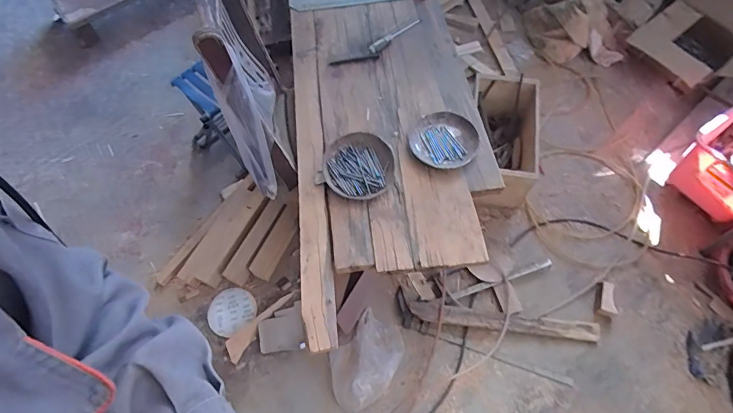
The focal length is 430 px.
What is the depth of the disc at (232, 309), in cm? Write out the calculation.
Endpoints: (209, 326), (251, 293)
Actual span: about 18.5 cm
Span in the image = sqrt((251 - 209)^2 + (326 - 293)^2) = 53 px
Depth = focal length * actual span / span in the image = 430 * 18.5 / 53 = 150.1 cm
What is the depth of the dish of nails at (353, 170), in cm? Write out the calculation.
Endpoints: (322, 166), (394, 166)
Actual span: about 19.9 cm
Span in the image = 394 - 322 = 72 px
Depth = focal length * actual span / span in the image = 430 * 19.9 / 72 = 118.8 cm
